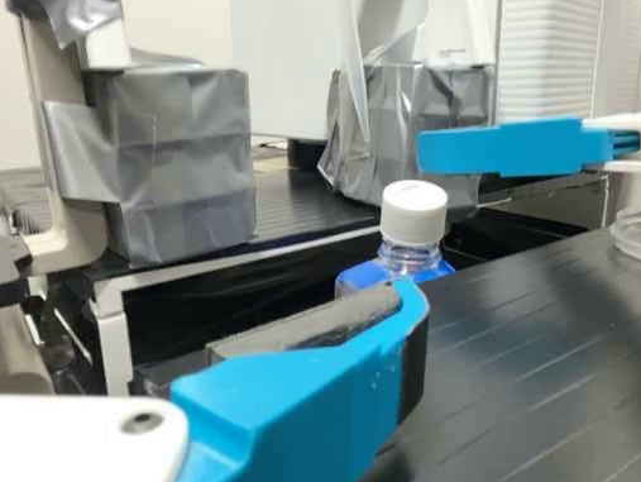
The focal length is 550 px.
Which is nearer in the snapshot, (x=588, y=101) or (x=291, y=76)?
(x=588, y=101)

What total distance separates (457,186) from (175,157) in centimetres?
22.5

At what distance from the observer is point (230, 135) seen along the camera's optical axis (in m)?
0.34

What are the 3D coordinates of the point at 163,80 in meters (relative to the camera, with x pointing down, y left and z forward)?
(-0.089, 0.086, 0.307)

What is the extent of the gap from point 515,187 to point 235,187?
0.31 m

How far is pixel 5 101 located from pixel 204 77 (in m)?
0.68

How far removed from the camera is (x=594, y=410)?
183mm

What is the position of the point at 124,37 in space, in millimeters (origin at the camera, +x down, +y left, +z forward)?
(-100, 96, 274)

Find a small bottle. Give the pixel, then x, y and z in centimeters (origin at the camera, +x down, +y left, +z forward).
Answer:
(410, 248), at (0.4, -5.3, 32.2)

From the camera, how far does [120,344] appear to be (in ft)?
1.08

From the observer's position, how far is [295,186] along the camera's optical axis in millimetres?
560

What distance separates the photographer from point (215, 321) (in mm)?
682

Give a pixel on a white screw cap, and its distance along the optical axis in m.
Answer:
(415, 213), 0.311 m

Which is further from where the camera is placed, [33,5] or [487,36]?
[487,36]

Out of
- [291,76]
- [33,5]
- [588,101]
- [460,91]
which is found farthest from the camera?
[291,76]

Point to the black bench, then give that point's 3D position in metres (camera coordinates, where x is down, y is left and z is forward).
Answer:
(597, 359), at (0.046, -0.108, 0.214)

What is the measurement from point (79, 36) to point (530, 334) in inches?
9.87

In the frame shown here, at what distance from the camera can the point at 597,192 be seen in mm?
654

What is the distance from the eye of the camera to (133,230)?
0.31 meters

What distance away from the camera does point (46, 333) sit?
1.180 feet
